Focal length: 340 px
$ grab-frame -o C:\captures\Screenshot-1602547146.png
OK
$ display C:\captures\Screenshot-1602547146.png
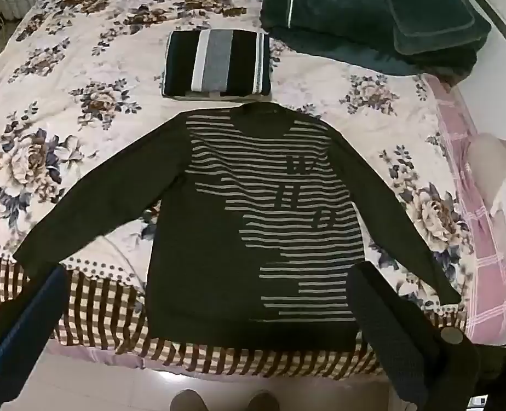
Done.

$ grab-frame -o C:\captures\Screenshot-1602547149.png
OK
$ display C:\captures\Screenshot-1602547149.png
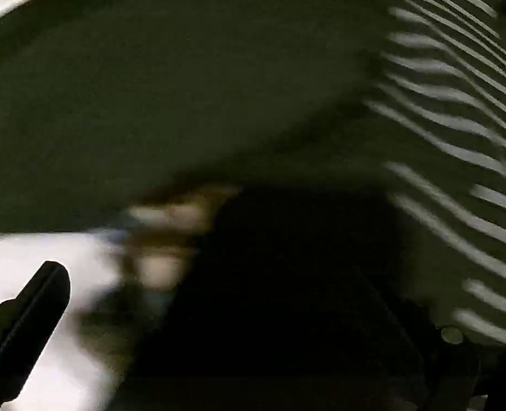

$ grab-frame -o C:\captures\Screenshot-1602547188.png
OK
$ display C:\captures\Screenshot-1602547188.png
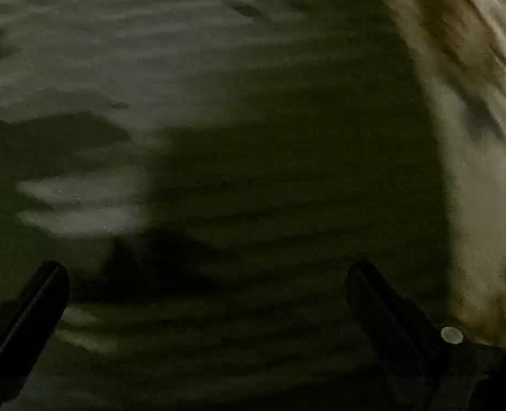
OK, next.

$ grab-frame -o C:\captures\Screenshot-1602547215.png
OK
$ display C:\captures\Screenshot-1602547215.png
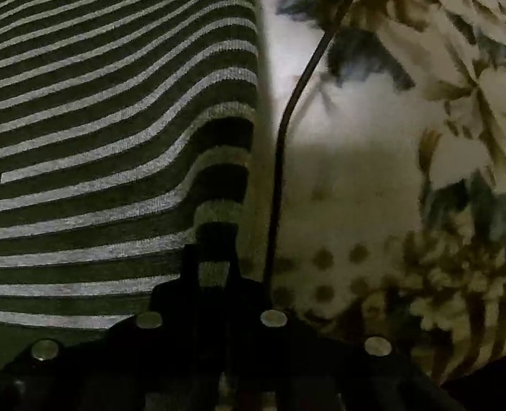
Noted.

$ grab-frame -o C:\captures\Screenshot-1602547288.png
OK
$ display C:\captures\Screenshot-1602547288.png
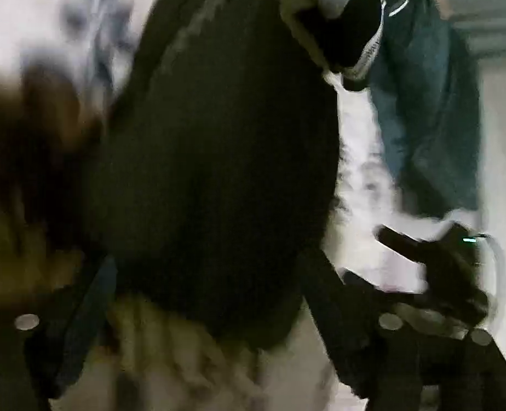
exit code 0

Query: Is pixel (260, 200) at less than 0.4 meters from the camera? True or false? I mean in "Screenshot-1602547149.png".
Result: True.
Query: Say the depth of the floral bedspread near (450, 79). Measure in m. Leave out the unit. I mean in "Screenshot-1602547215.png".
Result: 0.191
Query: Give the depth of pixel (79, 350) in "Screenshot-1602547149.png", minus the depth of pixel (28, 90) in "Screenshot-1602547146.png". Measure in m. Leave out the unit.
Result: -0.696
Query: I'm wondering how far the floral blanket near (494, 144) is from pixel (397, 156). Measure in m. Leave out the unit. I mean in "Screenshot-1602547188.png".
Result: 0.110
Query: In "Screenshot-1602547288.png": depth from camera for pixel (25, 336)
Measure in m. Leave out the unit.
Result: 0.062
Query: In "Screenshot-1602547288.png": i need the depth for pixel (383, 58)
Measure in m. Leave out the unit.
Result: 0.673
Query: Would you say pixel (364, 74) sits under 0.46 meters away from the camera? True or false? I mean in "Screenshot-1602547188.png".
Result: True.
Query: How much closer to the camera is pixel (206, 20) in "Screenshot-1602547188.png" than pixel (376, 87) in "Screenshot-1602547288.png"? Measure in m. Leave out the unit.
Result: 0.538
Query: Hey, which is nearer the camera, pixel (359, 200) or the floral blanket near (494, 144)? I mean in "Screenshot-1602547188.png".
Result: pixel (359, 200)
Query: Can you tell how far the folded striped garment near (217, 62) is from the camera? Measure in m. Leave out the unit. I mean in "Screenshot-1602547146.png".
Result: 0.853
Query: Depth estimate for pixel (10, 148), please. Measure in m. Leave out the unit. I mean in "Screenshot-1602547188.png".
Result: 0.145
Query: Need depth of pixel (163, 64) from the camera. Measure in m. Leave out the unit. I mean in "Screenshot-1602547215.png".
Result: 0.168
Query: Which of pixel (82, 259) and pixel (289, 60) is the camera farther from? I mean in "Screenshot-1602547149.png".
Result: pixel (289, 60)
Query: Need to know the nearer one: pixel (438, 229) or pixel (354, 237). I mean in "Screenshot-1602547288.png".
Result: pixel (354, 237)
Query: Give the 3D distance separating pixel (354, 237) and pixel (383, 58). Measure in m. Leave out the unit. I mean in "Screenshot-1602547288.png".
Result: 0.410
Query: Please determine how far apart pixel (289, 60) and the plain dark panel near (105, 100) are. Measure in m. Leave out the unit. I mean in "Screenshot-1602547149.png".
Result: 0.108
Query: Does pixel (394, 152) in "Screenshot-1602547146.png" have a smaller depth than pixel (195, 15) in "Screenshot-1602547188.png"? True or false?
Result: False.
